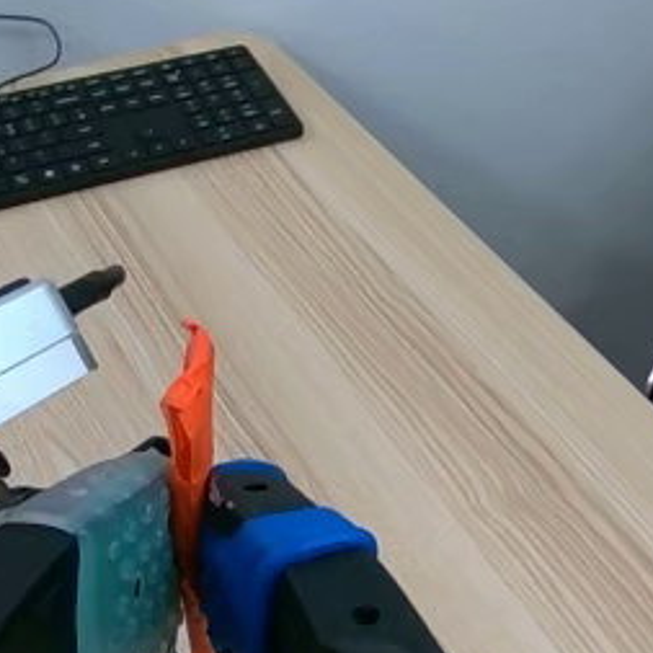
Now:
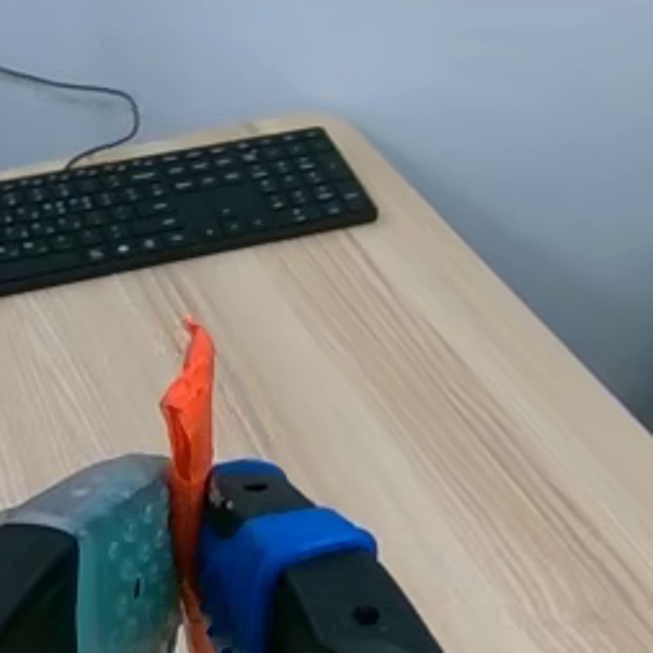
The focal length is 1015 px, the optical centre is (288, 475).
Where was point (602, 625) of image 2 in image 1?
[532, 512]
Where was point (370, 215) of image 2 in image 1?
[295, 131]
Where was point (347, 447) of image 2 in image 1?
[279, 356]
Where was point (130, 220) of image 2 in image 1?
[55, 145]
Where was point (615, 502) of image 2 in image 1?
[543, 395]
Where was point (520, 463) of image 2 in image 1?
[449, 363]
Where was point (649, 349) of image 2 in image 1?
[581, 258]
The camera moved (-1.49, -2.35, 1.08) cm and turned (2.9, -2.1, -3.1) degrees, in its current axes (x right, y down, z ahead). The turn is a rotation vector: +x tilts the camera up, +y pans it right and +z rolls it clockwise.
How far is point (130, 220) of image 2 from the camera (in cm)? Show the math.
Same point in image 1: (55, 145)
Lens distortion: small
With the camera's turn undone = (55, 145) rotated by (-2.9, 2.1, 3.1) degrees = (113, 192)
Parallax in y = 192 - 220 = -28 px
Pixels from centre = 192 - 475 = -283 px
Depth = (focal length · move down - pixels from centre · move ahead) / parallax = (1015 · (-2.35) - (-283) · 1.08) / (-28) = (-2385.25 - (-305.64)) / (-28) = -2079.61 / (-28) = 74.3 cm
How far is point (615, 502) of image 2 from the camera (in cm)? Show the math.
Same point in image 1: (543, 395)
Lens distortion: small
With the camera's turn undone = (543, 395) rotated by (-2.9, 2.1, 3.1) degrees = (585, 461)
Parallax in y = 461 - 502 = -41 px
Pixels from centre = 461 - 475 = -14 px
Depth = (focal length · move down - pixels from centre · move ahead) / parallax = (1015 · (-2.35) - (-14) · 1.08) / (-41) = (-2385.25 - (-15.12)) / (-41) = -2370.13 / (-41) = 57.8 cm
